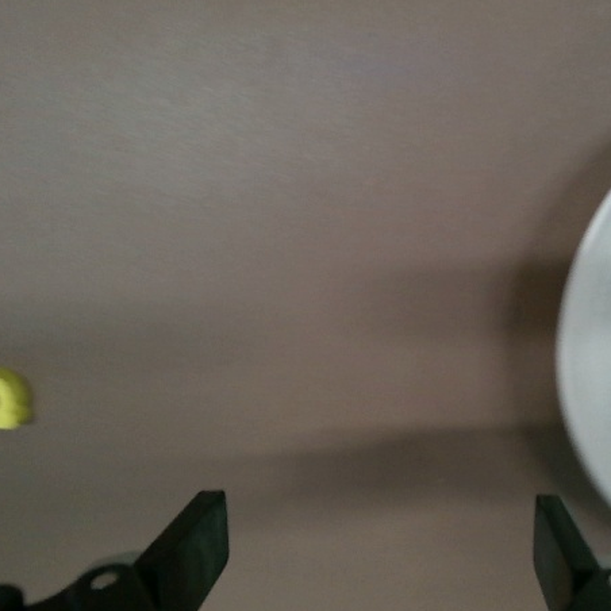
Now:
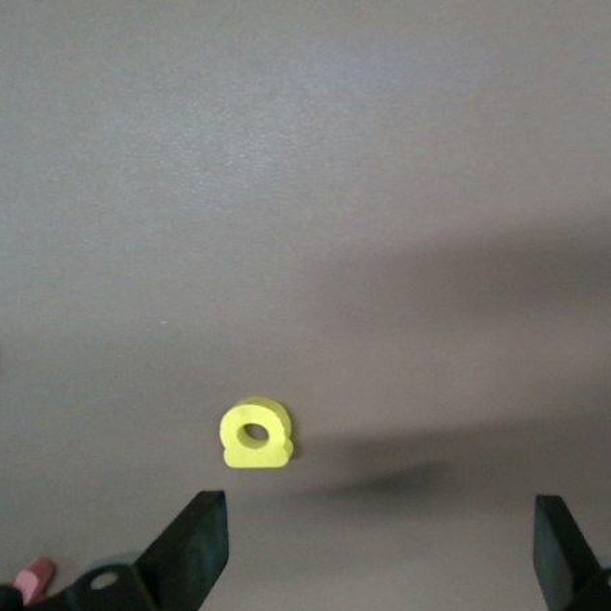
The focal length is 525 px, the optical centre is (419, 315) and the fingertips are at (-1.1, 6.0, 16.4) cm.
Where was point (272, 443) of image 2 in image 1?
[3, 408]
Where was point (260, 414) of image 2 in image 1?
out of view
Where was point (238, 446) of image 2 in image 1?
out of view
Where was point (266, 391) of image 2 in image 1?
[7, 363]
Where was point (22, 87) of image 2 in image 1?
out of view
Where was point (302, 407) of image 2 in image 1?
[37, 380]
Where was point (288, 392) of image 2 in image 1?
[23, 366]
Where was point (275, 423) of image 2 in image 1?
[6, 391]
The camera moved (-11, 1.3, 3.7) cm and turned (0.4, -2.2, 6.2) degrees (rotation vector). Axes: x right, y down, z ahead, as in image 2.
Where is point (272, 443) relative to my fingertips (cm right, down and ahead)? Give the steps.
In image 1: (3, 408)
Lens distortion: small
With the camera's turn undone = (3, 408) rotated by (-0.4, 2.2, -6.2) degrees = (46, 451)
Parallax in x = 46 − 272 = -226 px
Pixels from centre = 46 − 419 = -373 px
Depth = (focal length × move right − pixels from centre × move ahead) ÷ parallax = (525 × (-11) − (-373) × 3.7) ÷ (-226) = (-5775 − (-1380.1)) ÷ (-226) = -4394.9 ÷ (-226) = 19.4 cm
Right of the camera = (x − centre x) × depth ÷ focal length = (272 − 419) × 19.4 ÷ 525 = -5.4 cm
Down from the camera = (y − centre y) × depth ÷ focal length = (443 − 315) × 19.4 ÷ 525 = 4.7 cm
Offset = (right, down, depth) − fingertips = (-5.4, 4.7, 19.4) − (-1.1, 6.0, 16.4) = (-4.3, -1.3, 3.0) cm
If I closed now, would that point be between the fingertips? no
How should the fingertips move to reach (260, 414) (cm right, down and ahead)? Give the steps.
In image 1: out of view, so can't triangulate
Estimated depth ≈ 18.9 cm
Right of the camera = (x − centre x) × depth ÷ focal length = (260 − 419) × 18.9 ÷ 525 = -5.7 cm
Down from the camera = (y − centre y) × depth ÷ focal length = (414 − 315) × 18.9 ÷ 525 = 3.6 cm
Offset = (right, down, depth) − fingertips = (-5.7, 3.6, 18.9) − (-1.1, 6.0, 16.4) = (-4.6, -2.4, 2.5) cm
If I closed now, would that point be between the fingertips? no
